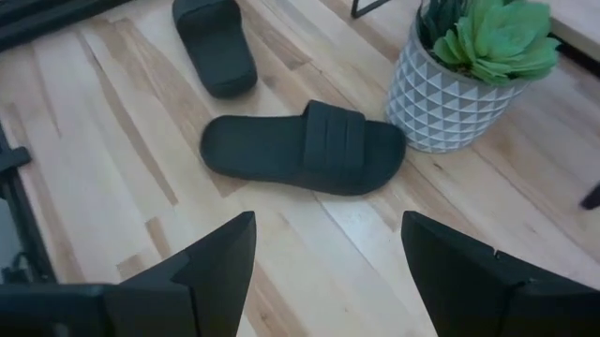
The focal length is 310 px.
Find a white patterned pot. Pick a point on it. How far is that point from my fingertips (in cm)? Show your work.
Where the fingertips would meet: at (330, 221), depth: about 10.9 cm
White patterned pot: at (444, 107), depth: about 30.6 cm
Ahead = object depth - fingertip depth = 30.6 - 10.9 = 19.7 cm
Right of the fingertips: about 13.5 cm
Down from the fingertips: about -8.2 cm
Total distance = sqrt(ahead^2 + right^2 + down^2) = sqrt(19.7^2 + 13.5^2 + (-8.2)^2) = 25.3 cm
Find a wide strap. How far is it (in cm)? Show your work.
Position in the image: (334, 143)
Edges: (332, 179), (334, 106)
Apparent span = sqrt((334 - 332)^2 + (179 - 106)^2) = 73 px
True span: about 8.3 cm
Depth = focal length * true span / apparent span = 310 * 8.3 / 73 = 35.2 cm
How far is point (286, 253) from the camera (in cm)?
32.8
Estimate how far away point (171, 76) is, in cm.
44.1
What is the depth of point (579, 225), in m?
0.343
